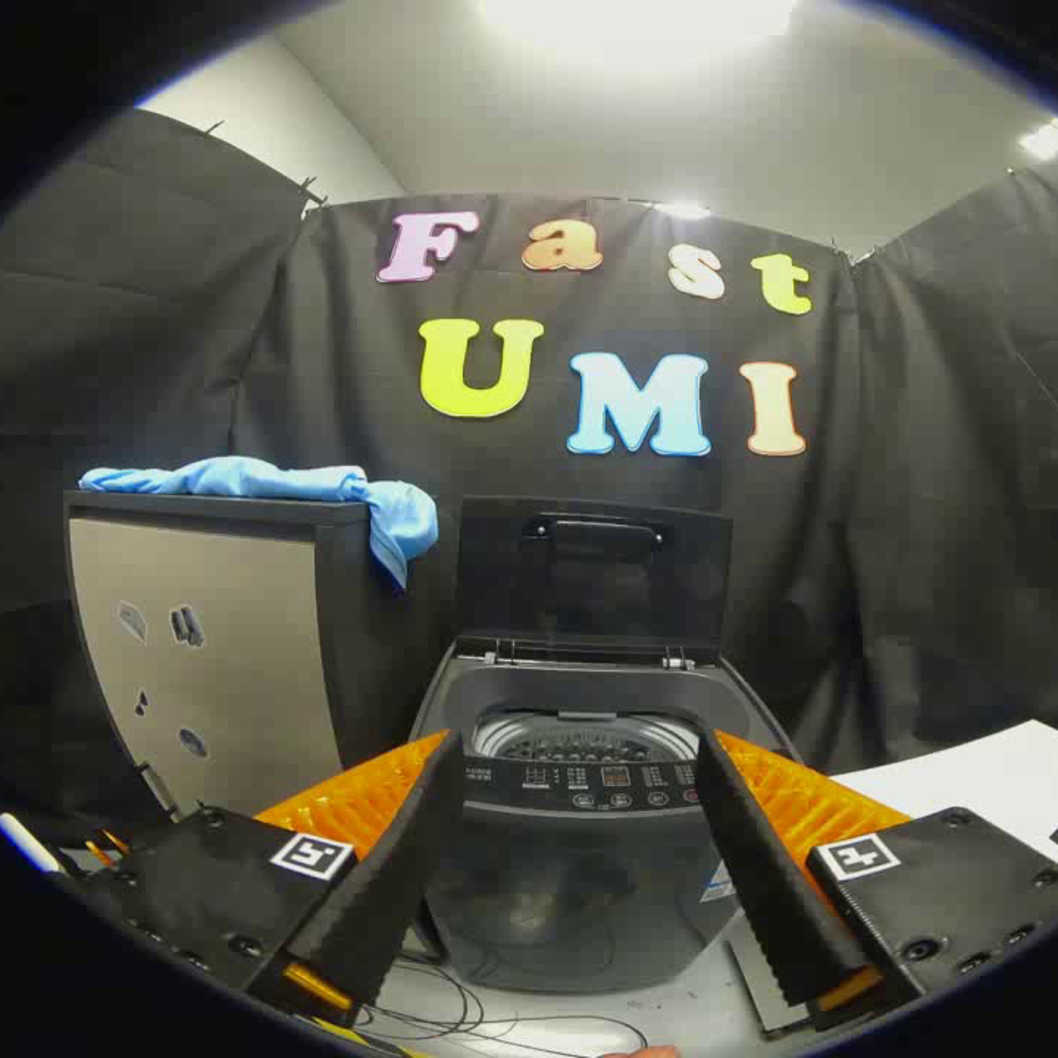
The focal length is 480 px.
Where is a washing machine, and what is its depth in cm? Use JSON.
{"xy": [584, 688], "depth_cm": 59.2}
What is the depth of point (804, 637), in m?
1.223
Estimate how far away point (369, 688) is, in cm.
40.4
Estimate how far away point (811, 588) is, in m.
1.206
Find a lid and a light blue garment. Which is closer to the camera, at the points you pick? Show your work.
Lid: pixel (584, 575), depth ~ 61.1 cm
Light blue garment: pixel (231, 475), depth ~ 33.6 cm
Depths: 33.6 < 61.1
Answer: light blue garment
